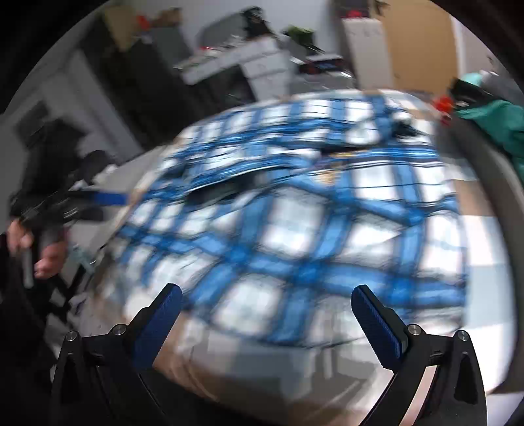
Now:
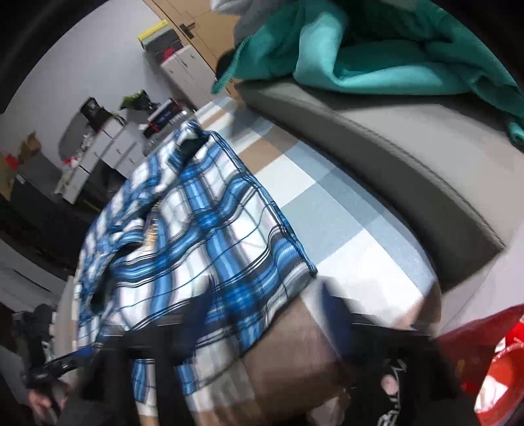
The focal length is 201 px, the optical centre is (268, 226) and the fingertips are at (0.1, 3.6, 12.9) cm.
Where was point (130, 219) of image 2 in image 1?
[304, 145]
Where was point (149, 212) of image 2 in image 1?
[329, 153]
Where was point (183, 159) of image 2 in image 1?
[390, 133]
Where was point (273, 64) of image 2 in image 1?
[509, 139]
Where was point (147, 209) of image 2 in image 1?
[329, 150]
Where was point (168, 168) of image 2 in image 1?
[373, 130]
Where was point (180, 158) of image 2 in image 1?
[389, 131]
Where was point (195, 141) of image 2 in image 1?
[404, 127]
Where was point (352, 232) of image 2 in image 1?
[497, 322]
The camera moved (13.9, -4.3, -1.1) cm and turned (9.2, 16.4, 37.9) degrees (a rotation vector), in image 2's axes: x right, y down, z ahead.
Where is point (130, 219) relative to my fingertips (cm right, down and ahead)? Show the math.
Same point in image 1: (304, 145)
Lens distortion: too large to triangulate
Depth ≈ 26.7 cm
Right of the camera ≈ -22.2 cm
Down from the camera ≈ -1.2 cm
From the fingertips = (right, down, depth) - fingertips = (-22.2, -1.2, 26.7) - (0.1, 3.6, 12.9) = (-22.3, -4.8, 13.8) cm
Would closing now pinch that exact spot? no
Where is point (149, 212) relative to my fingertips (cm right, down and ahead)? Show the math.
Same point in image 1: (329, 153)
Lens distortion: too large to triangulate
Depth ≈ 27.0 cm
Right of the camera ≈ -18.2 cm
Down from the camera ≈ -2.3 cm
From the fingertips = (right, down, depth) - fingertips = (-18.2, -2.3, 27.0) - (0.1, 3.6, 12.9) = (-18.3, -5.9, 14.1) cm
Would closing now pinch that exact spot? no
